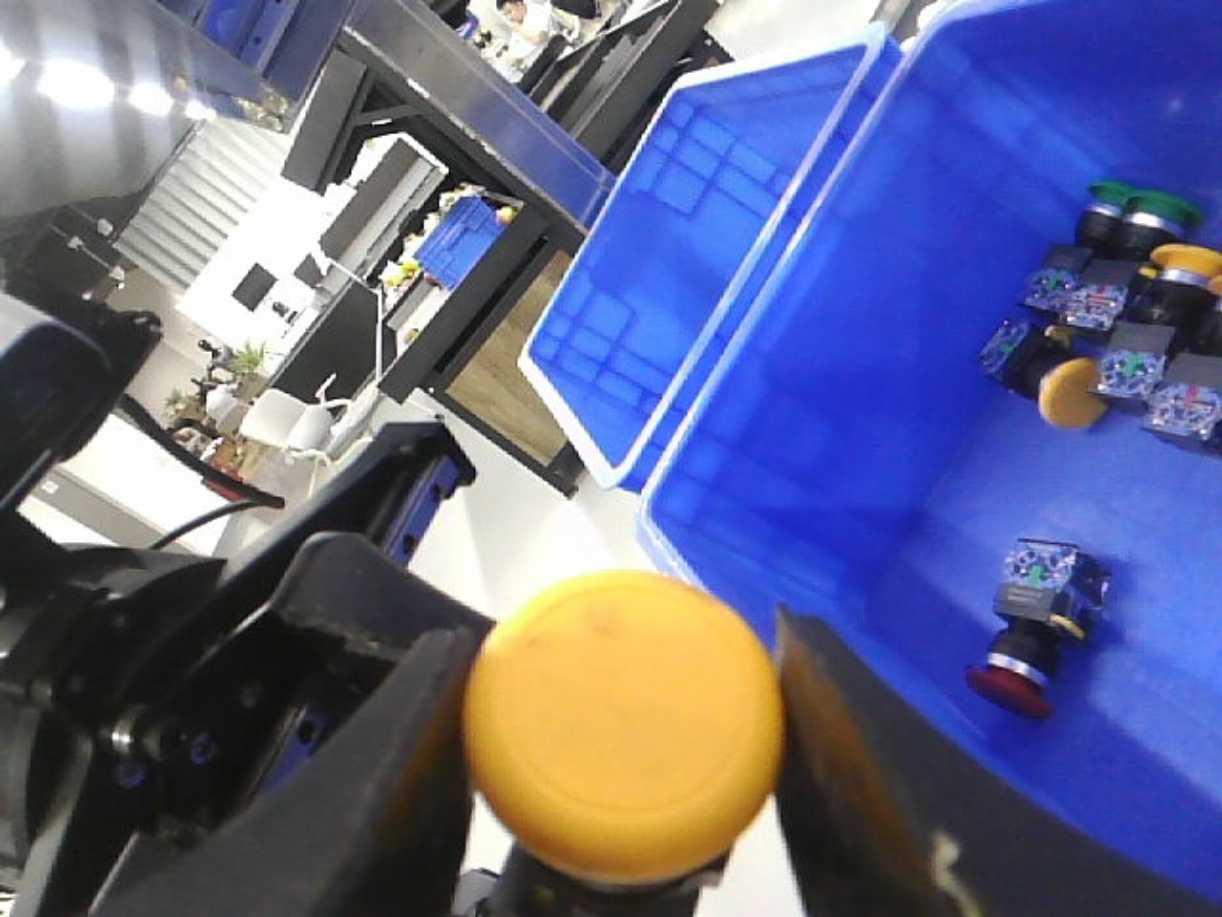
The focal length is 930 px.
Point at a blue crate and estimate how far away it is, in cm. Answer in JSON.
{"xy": [745, 144], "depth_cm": 89.4}
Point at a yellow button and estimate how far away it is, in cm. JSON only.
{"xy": [625, 721], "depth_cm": 9.2}
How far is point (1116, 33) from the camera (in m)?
0.415
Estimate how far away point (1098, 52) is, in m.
0.435
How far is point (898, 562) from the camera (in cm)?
55.9
